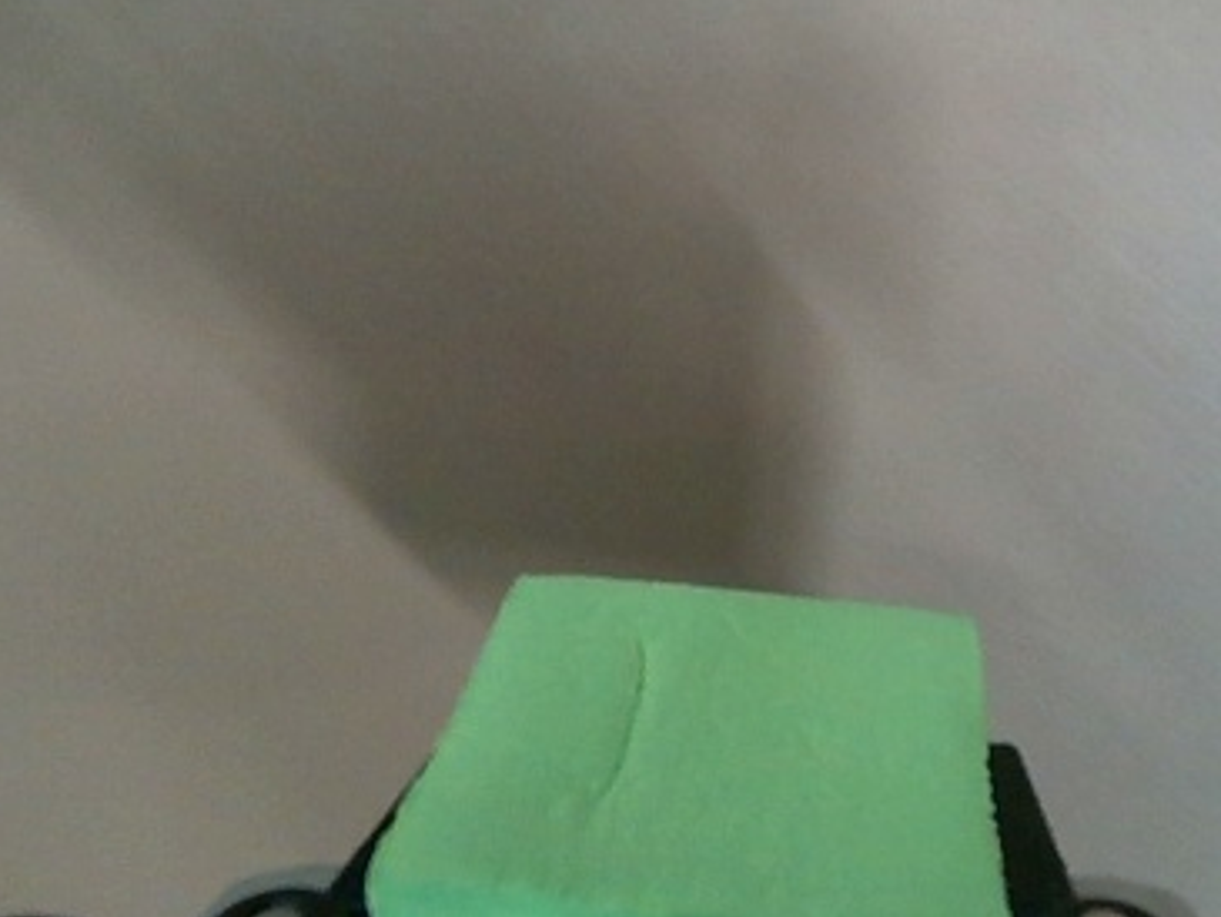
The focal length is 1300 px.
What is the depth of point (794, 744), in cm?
13.7
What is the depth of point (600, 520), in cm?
22.6
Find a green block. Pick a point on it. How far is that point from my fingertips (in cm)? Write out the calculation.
Where the fingertips would meet: pixel (728, 846), depth ≈ 16.4 cm
Green block: pixel (684, 878), depth ≈ 11.6 cm
Ahead = object depth − fingertip depth = 11.6 − 16.4 = -4.8 cm
Right of the fingertips ≈ -0.1 cm
Down from the fingertips ≈ -1.5 cm
Total distance = √(ahead² + right² + down²) = √((-4.8)² + (-0.1)² + (-1.5)²) = 5.0 cm
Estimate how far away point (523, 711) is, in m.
0.137
